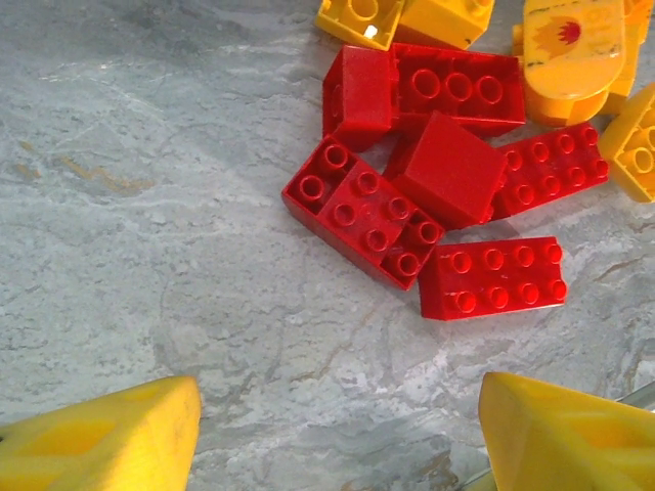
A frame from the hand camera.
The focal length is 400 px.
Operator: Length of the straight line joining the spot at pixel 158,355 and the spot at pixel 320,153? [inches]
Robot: 3.9 inches
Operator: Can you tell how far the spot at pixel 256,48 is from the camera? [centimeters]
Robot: 17.3 centimeters
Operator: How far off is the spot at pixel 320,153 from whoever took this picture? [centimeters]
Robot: 15.8 centimeters
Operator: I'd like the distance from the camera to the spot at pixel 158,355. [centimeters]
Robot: 15.2 centimeters
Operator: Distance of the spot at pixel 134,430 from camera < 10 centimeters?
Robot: yep
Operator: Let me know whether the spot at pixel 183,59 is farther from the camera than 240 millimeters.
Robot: nope
